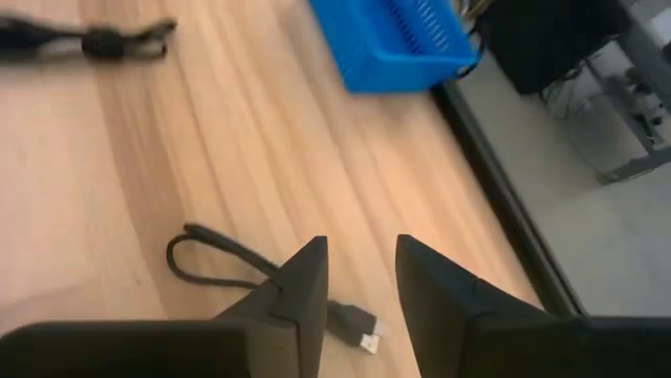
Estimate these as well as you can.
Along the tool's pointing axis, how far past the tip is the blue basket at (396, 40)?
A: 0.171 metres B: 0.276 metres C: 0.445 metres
B
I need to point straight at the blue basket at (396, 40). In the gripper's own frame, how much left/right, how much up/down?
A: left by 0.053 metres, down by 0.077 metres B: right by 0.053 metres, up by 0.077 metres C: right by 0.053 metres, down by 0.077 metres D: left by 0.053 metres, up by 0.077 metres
B
